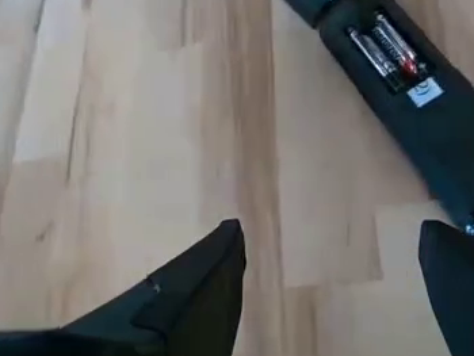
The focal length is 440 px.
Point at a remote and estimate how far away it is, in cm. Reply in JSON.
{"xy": [427, 145], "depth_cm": 18.3}
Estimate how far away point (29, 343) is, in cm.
3.4
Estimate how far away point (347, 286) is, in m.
0.190
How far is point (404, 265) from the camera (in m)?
0.186
